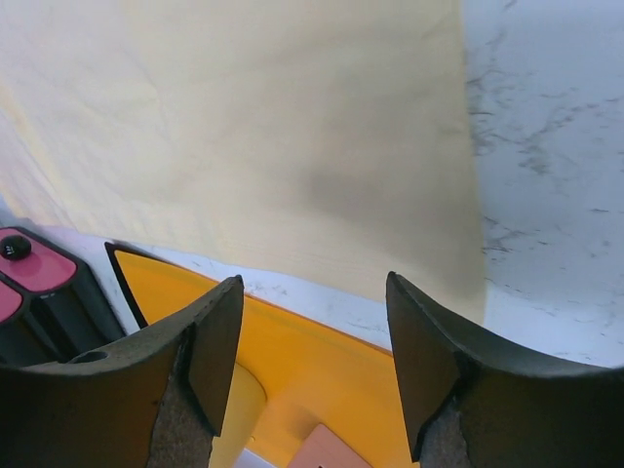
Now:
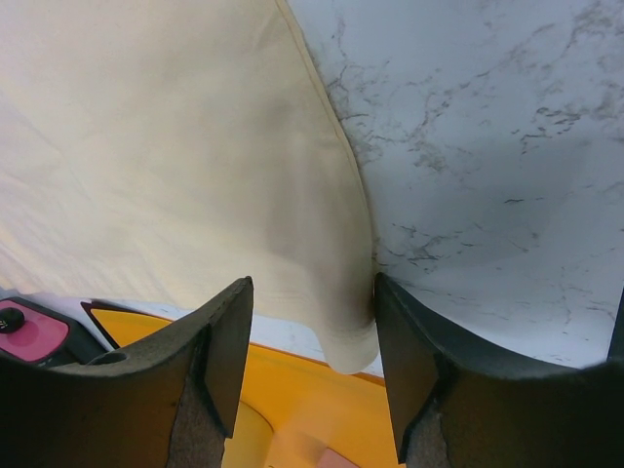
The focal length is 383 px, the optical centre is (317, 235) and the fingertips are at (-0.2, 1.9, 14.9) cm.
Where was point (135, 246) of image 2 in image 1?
[197, 194]
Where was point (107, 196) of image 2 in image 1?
[191, 141]
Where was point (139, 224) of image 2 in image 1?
[214, 174]
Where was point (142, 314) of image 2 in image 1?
[168, 264]
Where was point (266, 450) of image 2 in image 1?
[255, 420]
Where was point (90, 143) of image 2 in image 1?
[197, 88]
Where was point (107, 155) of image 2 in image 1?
[211, 103]
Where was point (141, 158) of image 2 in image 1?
[248, 112]
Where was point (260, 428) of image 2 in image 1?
[254, 395]
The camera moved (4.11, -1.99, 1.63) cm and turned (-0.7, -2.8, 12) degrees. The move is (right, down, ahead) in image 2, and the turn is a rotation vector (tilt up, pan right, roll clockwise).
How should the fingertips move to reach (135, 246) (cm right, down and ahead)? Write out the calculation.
Match in image 1: (197, 194)
Lens distortion: small
Corrected for the turn = (197, 194) rotated by (0.7, 2.8, -12) degrees = (211, 213)
Parallax in x = 211 - 135 = 76 px
Pixels from centre = 211 - 317 = -106 px
Depth = (focal length * move right - pixels from centre * move ahead) / parallax = (383 * 4.11 - (-106) * 1.63) / 76 = (1574.13 - (-172.78)) / 76 = 1746.91 / 76 = 23.0 cm
Right of the camera = (x - centre x) * depth / focal length = (135 - 317) * 23.0 / 383 = -10.9 cm
Down from the camera = (y - centre y) * depth / focal length = (246 - 235) * 23.0 / 383 = 0.7 cm
From the fingertips = (right, down, depth) - fingertips = (-10.9, 0.7, 23.0) - (-0.2, 1.9, 14.9) = (-10.7, -1.2, 8.1) cm
Between the fingers? no
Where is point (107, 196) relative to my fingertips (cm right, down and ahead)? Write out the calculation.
Match in image 1: (191, 141)
Lens distortion: small
Corrected for the turn = (191, 141) rotated by (0.7, 2.8, -12) degrees = (194, 164)
Parallax in x = 194 - 107 = 87 px
Pixels from centre = 194 - 317 = -123 px
Depth = (focal length * move right - pixels from centre * move ahead) / parallax = (383 * 4.11 - (-123) * 1.63) / 87 = (1574.13 - (-200.49)) / 87 = 1774.62 / 87 = 20.4 cm
Right of the camera = (x - centre x) * depth / focal length = (107 - 317) * 20.4 / 383 = -11.2 cm
Down from the camera = (y - centre y) * depth / focal length = (196 - 235) * 20.4 / 383 = -2.1 cm
From the fingertips = (right, down, depth) - fingertips = (-11.2, -2.1, 20.4) - (-0.2, 1.9, 14.9) = (-11.0, -4.0, 5.5) cm
Between the fingers? no
